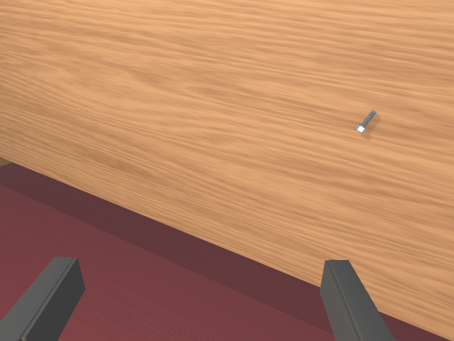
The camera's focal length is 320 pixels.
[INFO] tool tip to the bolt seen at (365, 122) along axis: 24.6 centimetres
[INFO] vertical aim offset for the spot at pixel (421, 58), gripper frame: up 5.2 centimetres
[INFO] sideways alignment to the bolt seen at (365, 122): right 15.8 centimetres
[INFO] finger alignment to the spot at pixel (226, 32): right 0.5 centimetres, up 7.3 centimetres
